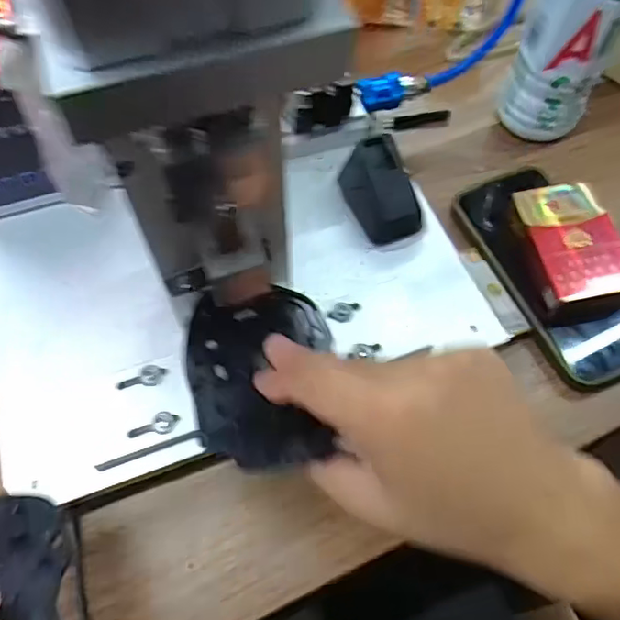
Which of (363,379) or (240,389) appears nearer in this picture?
(363,379)

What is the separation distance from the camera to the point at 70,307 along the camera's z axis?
37.0cm

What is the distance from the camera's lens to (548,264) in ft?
1.213

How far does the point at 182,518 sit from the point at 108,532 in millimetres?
42

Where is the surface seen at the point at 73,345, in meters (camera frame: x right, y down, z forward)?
(-0.150, 0.022, 0.361)

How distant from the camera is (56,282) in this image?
37.5cm

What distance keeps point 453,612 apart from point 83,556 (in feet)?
1.258

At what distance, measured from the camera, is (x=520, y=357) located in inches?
14.62

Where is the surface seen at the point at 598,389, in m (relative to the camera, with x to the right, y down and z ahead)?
(0.183, 0.050, 0.362)

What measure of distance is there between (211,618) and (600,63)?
1.422 feet

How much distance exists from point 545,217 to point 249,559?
0.288m

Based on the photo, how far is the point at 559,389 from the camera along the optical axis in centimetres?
36.7

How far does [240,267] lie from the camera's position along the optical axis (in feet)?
0.808

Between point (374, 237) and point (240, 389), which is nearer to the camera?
point (240, 389)

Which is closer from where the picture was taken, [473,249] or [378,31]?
[473,249]

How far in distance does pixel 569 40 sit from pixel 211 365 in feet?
1.068

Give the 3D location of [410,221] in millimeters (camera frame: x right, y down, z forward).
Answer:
(68, -60, 385)

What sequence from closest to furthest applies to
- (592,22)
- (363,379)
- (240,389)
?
(363,379) → (240,389) → (592,22)

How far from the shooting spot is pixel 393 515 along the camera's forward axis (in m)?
0.233

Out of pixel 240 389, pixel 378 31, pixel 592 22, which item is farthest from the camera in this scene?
pixel 378 31

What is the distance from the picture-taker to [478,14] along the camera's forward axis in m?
0.511

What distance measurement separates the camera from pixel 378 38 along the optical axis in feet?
1.728

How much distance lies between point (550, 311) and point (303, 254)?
0.544ft
